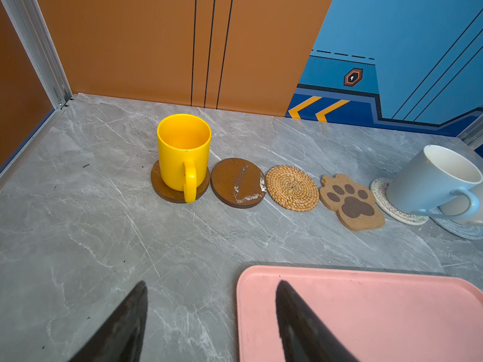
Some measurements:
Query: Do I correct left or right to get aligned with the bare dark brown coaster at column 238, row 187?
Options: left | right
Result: right
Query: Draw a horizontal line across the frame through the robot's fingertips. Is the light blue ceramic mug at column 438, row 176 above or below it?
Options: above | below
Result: above
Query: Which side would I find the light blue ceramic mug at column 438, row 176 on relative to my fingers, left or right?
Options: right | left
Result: right
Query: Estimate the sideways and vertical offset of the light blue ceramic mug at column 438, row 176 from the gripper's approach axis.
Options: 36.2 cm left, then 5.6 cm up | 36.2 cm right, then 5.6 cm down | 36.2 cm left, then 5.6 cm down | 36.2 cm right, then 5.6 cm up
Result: 36.2 cm right, then 5.6 cm down
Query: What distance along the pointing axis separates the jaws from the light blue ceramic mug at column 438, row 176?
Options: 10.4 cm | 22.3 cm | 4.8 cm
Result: 22.3 cm
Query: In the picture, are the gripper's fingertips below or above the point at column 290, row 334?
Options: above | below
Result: above
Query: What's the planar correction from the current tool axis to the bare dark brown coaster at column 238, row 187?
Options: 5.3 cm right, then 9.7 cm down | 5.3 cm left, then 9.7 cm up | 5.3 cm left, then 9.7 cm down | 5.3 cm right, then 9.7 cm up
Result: 5.3 cm right, then 9.7 cm down
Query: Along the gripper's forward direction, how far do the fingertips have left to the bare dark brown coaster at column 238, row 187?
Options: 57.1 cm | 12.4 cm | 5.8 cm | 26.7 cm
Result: 26.7 cm
